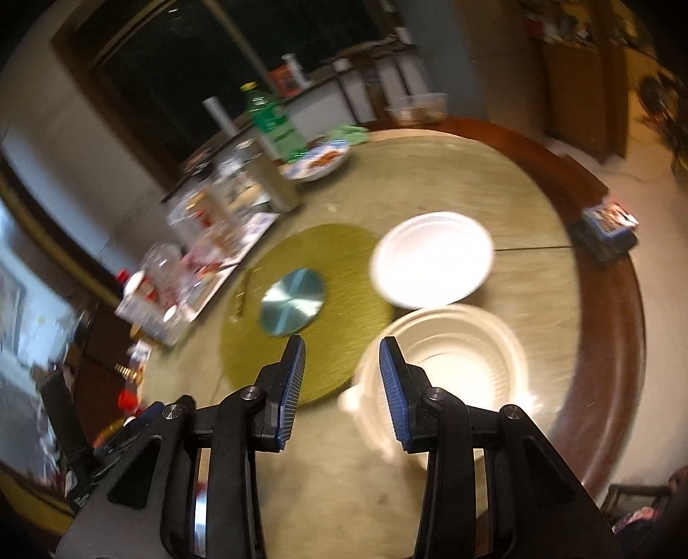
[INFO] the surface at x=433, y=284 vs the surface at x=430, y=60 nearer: surface at x=433, y=284
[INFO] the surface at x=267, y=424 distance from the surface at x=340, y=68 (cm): 162.5
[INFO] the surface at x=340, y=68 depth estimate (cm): 113.1
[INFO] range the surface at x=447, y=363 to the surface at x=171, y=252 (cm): 59.7
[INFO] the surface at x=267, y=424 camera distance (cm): 7.0
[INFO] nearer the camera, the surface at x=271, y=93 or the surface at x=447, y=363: surface at x=447, y=363
